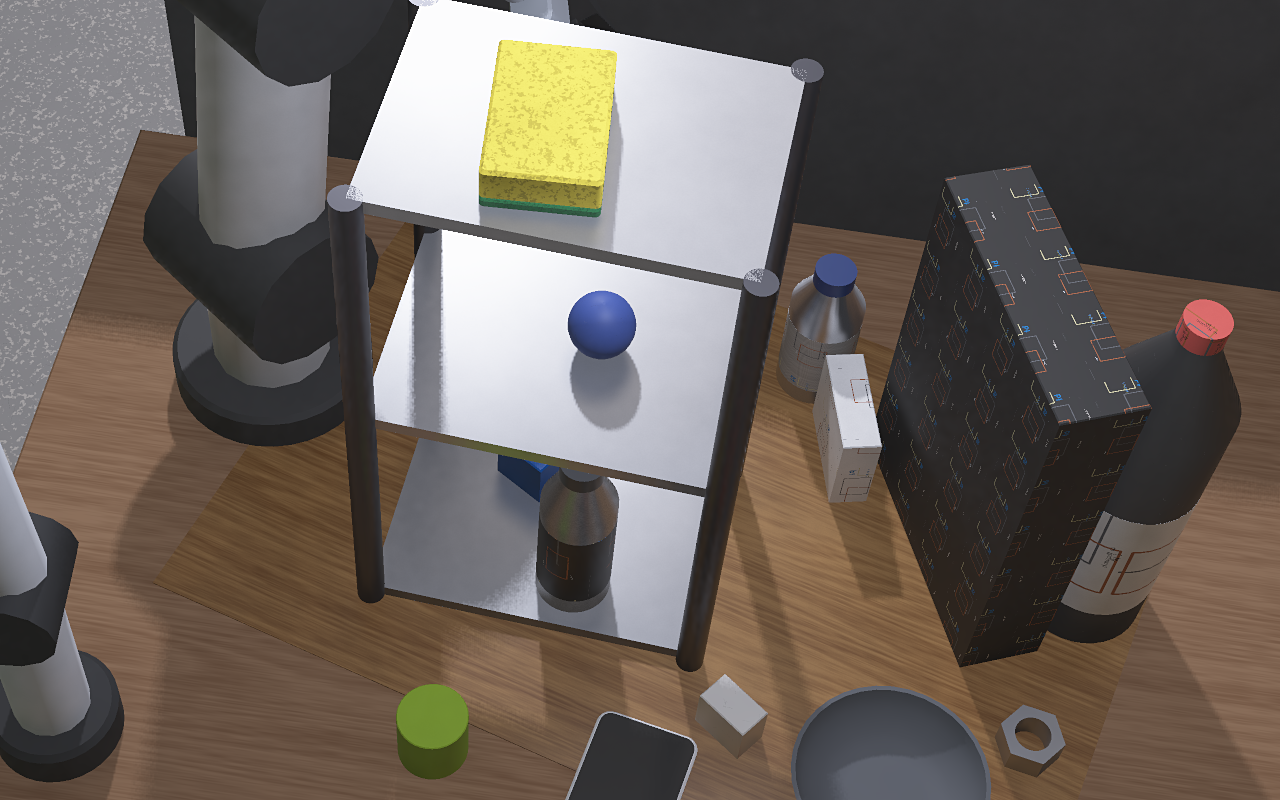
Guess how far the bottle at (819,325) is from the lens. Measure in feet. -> It's 4.8 feet away.
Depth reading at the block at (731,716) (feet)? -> Roughly 4.4 feet.
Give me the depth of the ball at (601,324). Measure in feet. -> Approximately 4.1 feet.
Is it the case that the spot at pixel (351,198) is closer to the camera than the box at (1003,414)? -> yep
